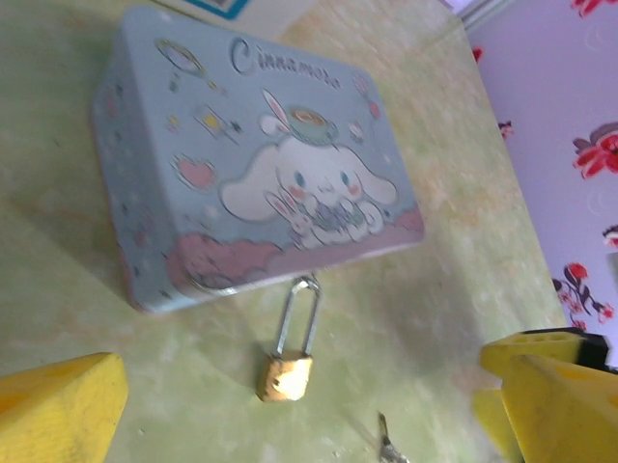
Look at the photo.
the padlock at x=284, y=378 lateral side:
left
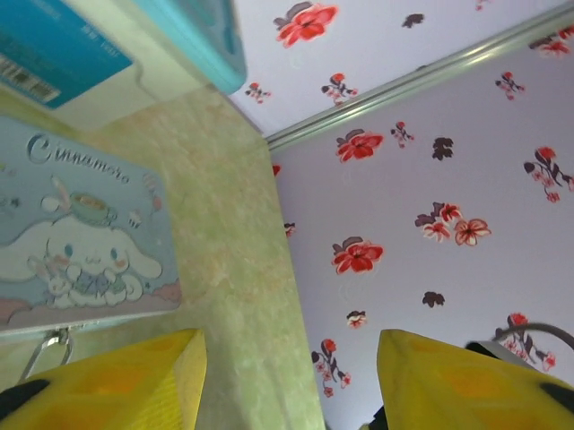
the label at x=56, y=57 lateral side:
left
